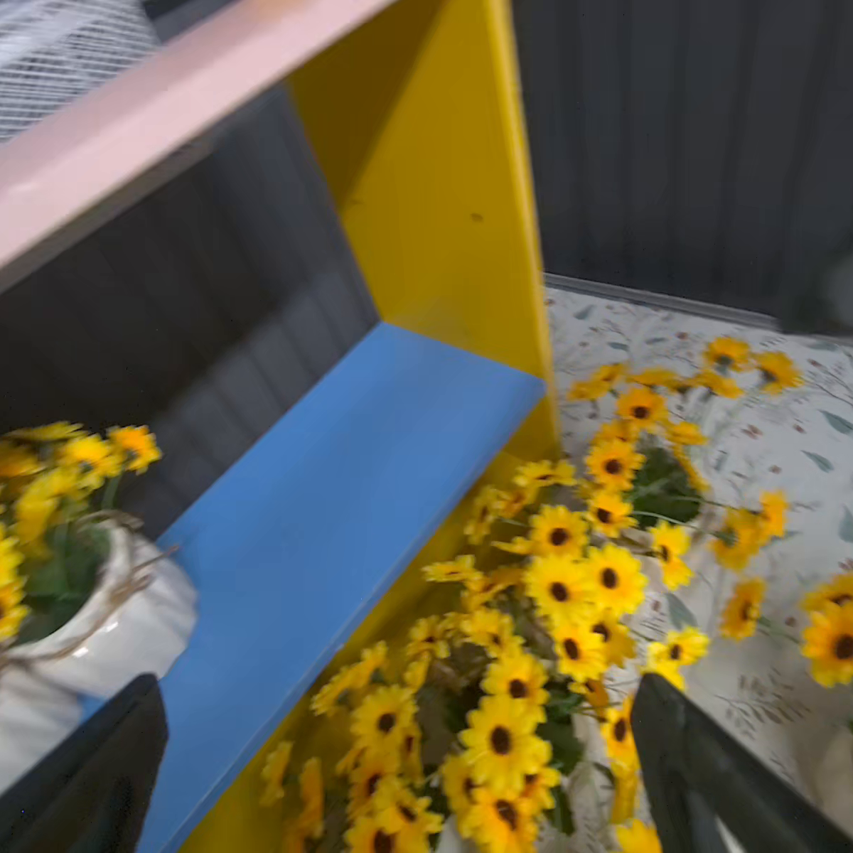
Find the distance between the bloom near <843, 641> and the camera. Answer in metres. Use a full sentence. Answer: The camera is separated from the bloom near <843, 641> by 0.229 m.
how far in front of the tool tip is the blue board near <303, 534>, along the approach
Answer in metres. Use a full sentence. Answer: To be level with the blue board, the gripper must still advance 0.225 m.
What's the camera depth reading for the sunflower pot near <127, 635>? Answer in metres. Use a full sentence. Answer: The distance between the camera and the sunflower pot near <127, 635> comes out to 0.295 m.
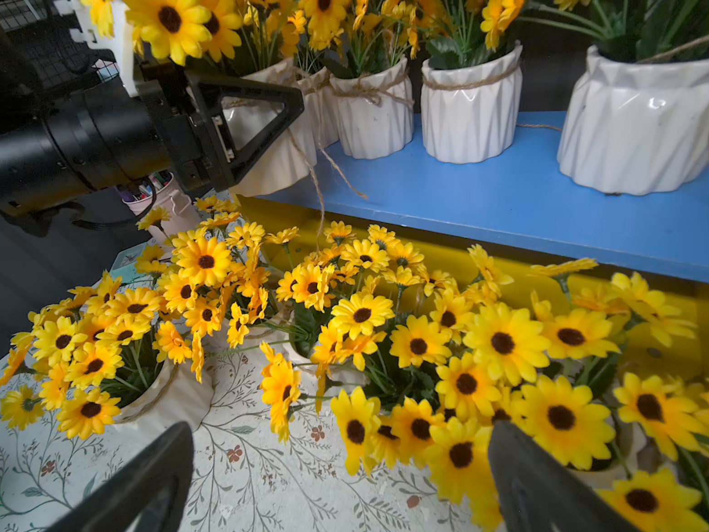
Find the distance between the sunflower near <566, 426> and the camera. Answer in metres. Use a full sentence. Answer: The camera is separated from the sunflower near <566, 426> by 0.154 m.
how far in front of the tool tip is the white ribbed pot near <645, 112>, along the approach
Answer in metres. Use a full sentence. Answer: To be level with the white ribbed pot near <645, 112>, the gripper must still advance 0.155 m.
What's the camera depth reading for the blue board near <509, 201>? Answer in metres. Use a full sentence. Answer: The distance between the camera and the blue board comes out to 0.257 m.
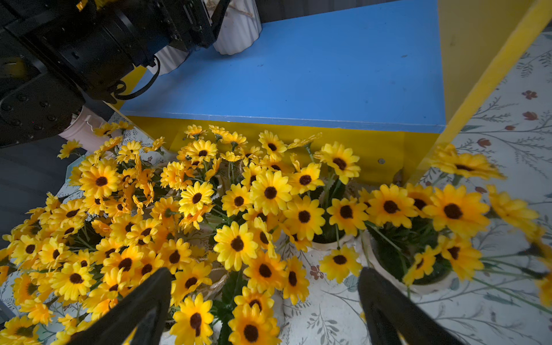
Find the distance between the white ribbed pot near <240, 30> and the camera. Answer in metres. Use a full sentence. Answer: The camera is separated from the white ribbed pot near <240, 30> by 0.308 m.
how far in front of the tool tip is the blue board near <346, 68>, along the approach
Answer in metres. Use a full sentence. Answer: To be level with the blue board, the gripper must still advance 0.207 m.
What's the camera depth reading for the sunflower near <457, 210>? Answer in metres. Use a full sentence. Answer: The distance between the camera and the sunflower near <457, 210> comes out to 0.145 m.
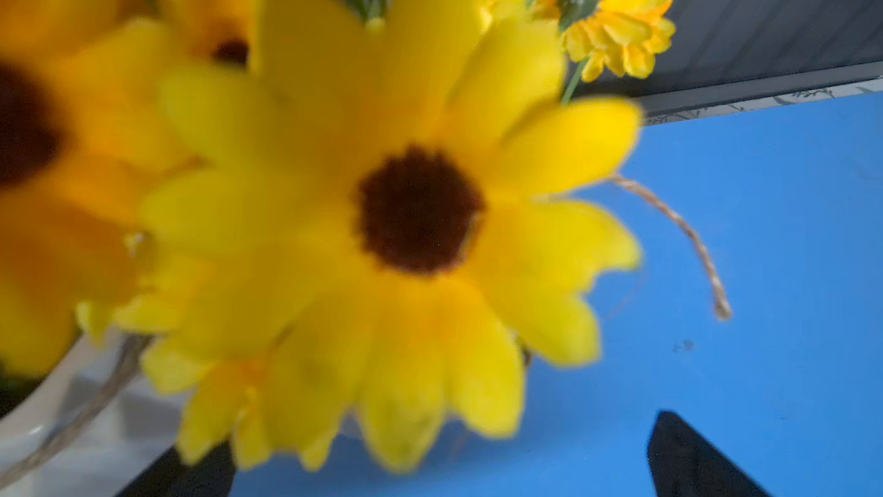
Find the distance between the sunflower pot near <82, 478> and the camera. Answer in metres. Use a full sentence. Answer: The camera is separated from the sunflower pot by 0.100 m.
